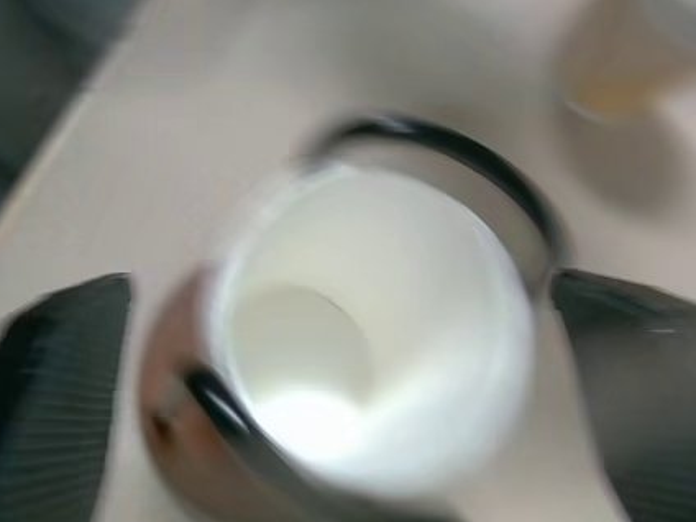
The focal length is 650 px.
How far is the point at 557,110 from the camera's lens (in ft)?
1.001

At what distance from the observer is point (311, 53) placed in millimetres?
279

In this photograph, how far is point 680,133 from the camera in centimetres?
32.3

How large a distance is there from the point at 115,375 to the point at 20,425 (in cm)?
3.4

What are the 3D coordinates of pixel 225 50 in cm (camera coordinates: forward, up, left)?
(26.7, 8.9, 5.1)

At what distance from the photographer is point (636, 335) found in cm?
8.3

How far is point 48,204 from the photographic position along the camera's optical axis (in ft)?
0.746

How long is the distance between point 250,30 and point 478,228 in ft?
0.591

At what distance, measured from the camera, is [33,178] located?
228 mm

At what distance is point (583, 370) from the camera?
96mm

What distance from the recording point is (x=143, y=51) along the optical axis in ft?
0.838

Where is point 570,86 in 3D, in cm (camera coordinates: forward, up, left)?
(30.7, 8.1, -10.2)

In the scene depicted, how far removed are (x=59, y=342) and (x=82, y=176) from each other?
181 millimetres

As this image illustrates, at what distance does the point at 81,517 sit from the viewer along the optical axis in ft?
0.241

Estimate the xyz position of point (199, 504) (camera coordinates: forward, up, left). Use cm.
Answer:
(19.9, -7.5, 4.6)
